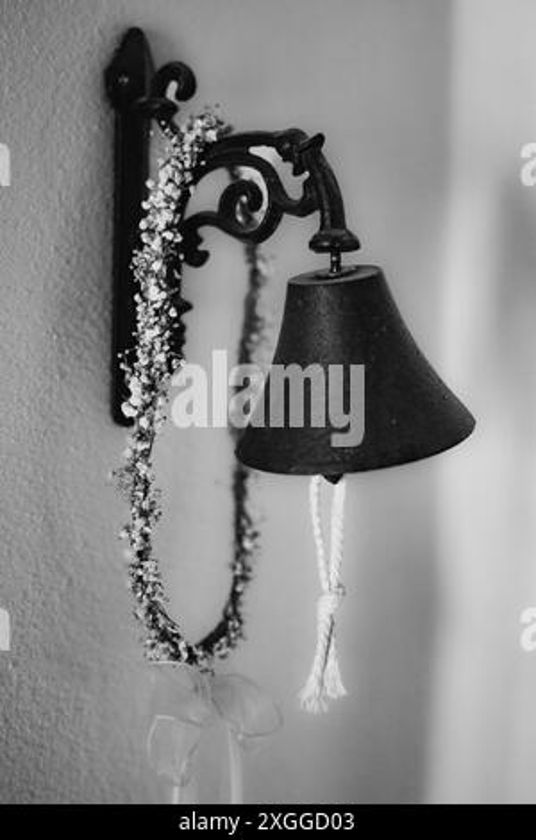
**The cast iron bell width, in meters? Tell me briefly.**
Probably around 0.092 m.

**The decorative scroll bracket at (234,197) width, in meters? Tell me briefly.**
Probably around 0.160 m.

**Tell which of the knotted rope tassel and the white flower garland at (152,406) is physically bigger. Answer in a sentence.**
The white flower garland is the larger one.

